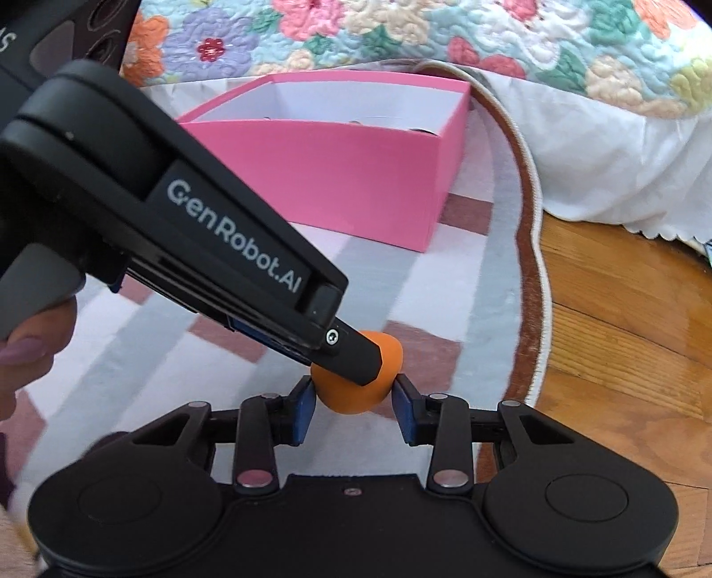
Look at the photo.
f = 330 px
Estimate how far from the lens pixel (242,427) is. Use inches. 3.0 inches
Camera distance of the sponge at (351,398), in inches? 5.0 inches
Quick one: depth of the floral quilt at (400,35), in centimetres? 30.9 centimetres
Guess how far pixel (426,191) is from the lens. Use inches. 9.0 inches
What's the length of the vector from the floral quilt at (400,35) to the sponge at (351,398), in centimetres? 42.3 centimetres
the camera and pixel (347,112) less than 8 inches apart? nope
